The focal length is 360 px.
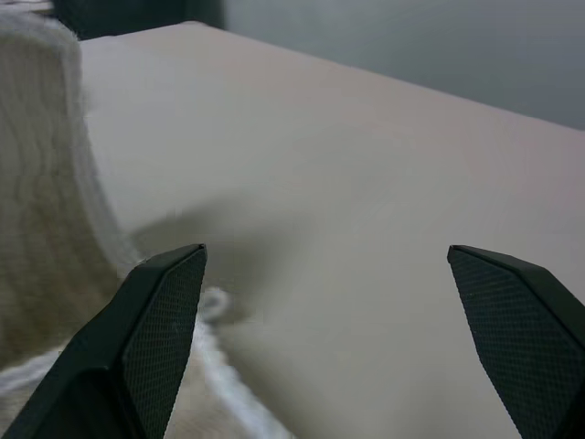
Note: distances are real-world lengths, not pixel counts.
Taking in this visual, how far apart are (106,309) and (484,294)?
0.08m

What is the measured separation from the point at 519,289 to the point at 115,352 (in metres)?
0.07

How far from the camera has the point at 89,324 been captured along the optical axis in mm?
62

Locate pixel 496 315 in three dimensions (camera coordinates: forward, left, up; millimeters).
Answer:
(80, -47, -22)

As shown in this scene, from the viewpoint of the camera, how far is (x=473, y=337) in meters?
0.09

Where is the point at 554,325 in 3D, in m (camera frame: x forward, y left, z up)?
(0.062, -0.046, -0.019)

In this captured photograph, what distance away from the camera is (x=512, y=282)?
7.4 centimetres

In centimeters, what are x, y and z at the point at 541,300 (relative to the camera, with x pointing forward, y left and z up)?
(6.6, -4.7, -1.5)

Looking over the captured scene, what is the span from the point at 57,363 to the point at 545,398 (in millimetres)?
84

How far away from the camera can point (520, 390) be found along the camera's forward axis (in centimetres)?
7.2

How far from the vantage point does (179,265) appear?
0.08 metres

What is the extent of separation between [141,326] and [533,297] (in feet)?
0.24

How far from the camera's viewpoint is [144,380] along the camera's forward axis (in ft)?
0.20

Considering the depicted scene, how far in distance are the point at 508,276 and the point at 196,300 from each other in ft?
0.24

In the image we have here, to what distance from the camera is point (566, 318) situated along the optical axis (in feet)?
0.20

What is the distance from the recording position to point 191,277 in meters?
0.09

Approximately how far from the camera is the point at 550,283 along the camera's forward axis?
0.07 m
